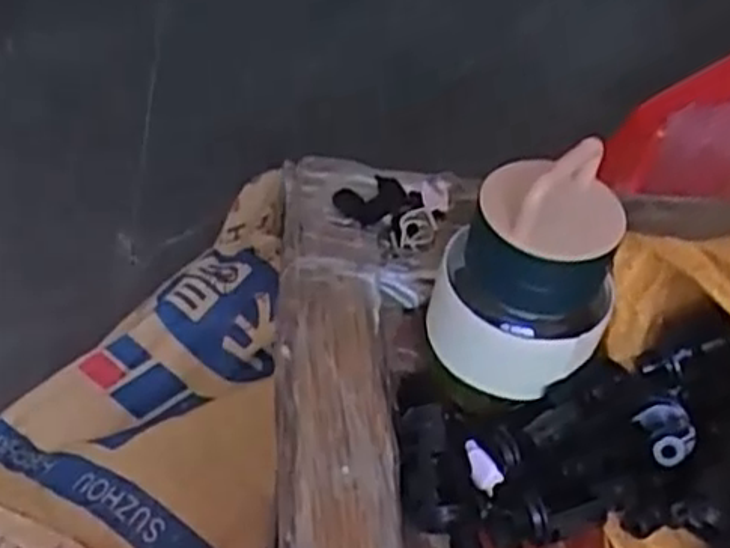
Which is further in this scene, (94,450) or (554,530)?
(94,450)

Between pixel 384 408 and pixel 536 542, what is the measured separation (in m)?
0.088

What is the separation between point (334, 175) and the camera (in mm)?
535

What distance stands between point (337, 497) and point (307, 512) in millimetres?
14

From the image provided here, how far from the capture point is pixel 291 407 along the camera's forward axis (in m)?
0.428

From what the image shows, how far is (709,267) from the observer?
406mm

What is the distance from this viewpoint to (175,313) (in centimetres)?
105.8

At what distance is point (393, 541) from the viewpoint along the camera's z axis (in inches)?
14.96

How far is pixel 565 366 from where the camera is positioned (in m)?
0.415

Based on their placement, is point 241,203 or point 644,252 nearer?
point 644,252

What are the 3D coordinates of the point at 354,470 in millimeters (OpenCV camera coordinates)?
(-5, 84, 399)

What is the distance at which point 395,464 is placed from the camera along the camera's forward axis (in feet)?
1.341

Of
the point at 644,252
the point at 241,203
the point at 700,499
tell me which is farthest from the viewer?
the point at 241,203

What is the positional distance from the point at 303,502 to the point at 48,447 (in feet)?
2.246

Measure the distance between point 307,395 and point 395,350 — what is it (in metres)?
0.060

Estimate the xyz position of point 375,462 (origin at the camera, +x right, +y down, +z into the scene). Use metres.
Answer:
(0.004, 0.082, 0.406)

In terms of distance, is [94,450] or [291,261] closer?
[291,261]

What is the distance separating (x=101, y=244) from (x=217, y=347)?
58.9 centimetres

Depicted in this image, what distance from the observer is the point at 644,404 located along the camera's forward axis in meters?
0.417

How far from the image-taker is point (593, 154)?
390 millimetres

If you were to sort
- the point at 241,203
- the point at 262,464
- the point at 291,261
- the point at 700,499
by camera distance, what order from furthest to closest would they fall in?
the point at 241,203, the point at 262,464, the point at 291,261, the point at 700,499

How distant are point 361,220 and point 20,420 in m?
0.649

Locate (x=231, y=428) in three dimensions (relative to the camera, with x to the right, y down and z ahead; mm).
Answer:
(-141, 163, 981)
